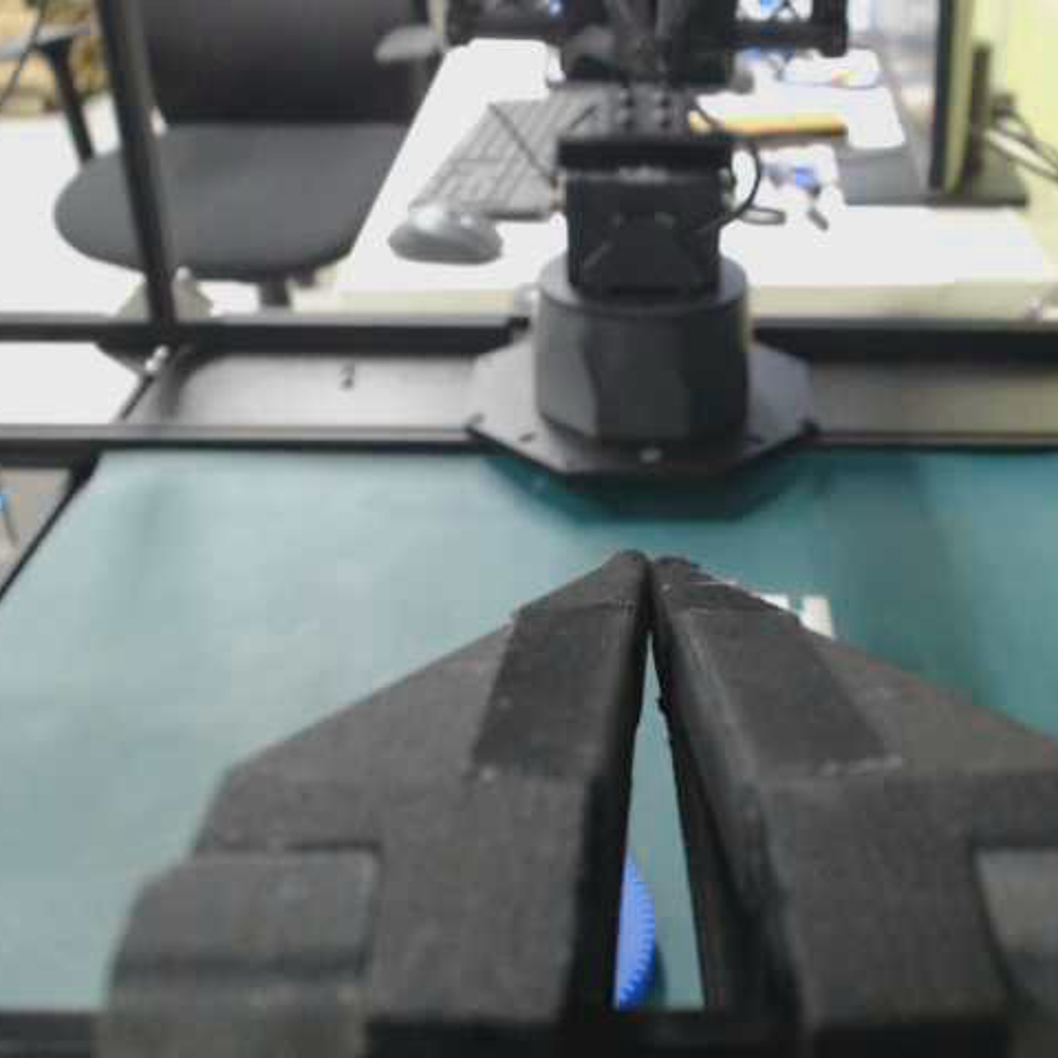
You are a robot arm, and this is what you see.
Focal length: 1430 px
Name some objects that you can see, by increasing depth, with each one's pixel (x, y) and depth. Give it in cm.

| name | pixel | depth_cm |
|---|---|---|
| computer mouse | [433, 232] | 106.5 |
| black keyboard | [505, 168] | 124.9 |
| black office chair | [285, 122] | 217.2 |

